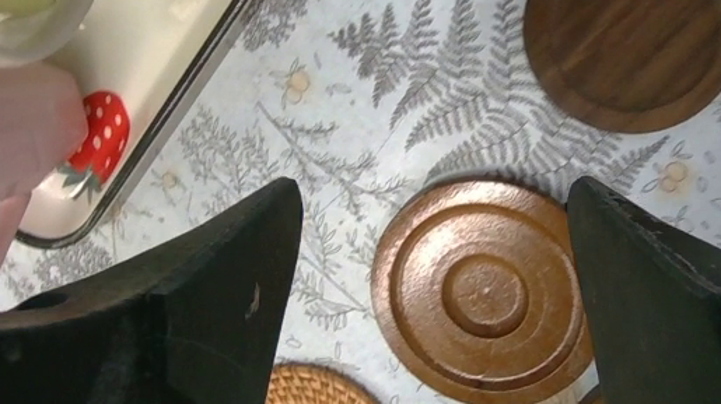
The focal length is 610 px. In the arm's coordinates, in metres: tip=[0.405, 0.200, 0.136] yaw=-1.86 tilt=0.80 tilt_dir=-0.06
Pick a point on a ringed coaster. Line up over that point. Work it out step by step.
Ringed coaster: pixel (485, 292)
Where the gripper would land: (502, 125)
Gap right in the image ≈ -0.007 m
Gap up in the image ≈ -0.078 m
Image right, in the arm's axes = (cos(yaw), sin(yaw)) = (cos(-1.86), sin(-1.86)) = (-0.285, -0.958)
Image up, in the arm's axes = (-sin(yaw), cos(yaw)) = (0.958, -0.285)
Move = gap right * image right + gap up * image up = -0.007 * (-0.285, -0.958) + (-0.078) * (0.958, -0.285) = (-0.073, 0.029) m
New position = tip + move = (0.405, 0.200) + (-0.073, 0.029) = (0.332, 0.229) m
Distance to move = sqrt((-0.073)^2 + 0.029^2) = 0.079 m
Already lined up (within 0.02 m)? 0.079 >= 0.02, so no
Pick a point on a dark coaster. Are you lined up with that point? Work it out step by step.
Dark coaster: pixel (634, 24)
Where the gripper would land: (502, 125)
Gap right in the image ≈ 0.057 m
Gap up in the image ≈ 0.045 m
Image right, in the arm's axes = (cos(yaw), sin(yaw)) = (cos(-1.86), sin(-1.86)) = (-0.285, -0.958)
Image up, in the arm's axes = (-sin(yaw), cos(yaw)) = (0.958, -0.285)
Move = gap right * image right + gap up * image up = 0.057 * (-0.285, -0.958) + 0.045 * (0.958, -0.285) = (0.027, -0.067) m
New position = tip + move = (0.405, 0.200) + (0.027, -0.067) = (0.432, 0.133) m
Distance to move = sqrt(0.027^2 + (-0.067)^2) = 0.072 m
Lined up (within 0.02 m)? 0.072 >= 0.02, so no
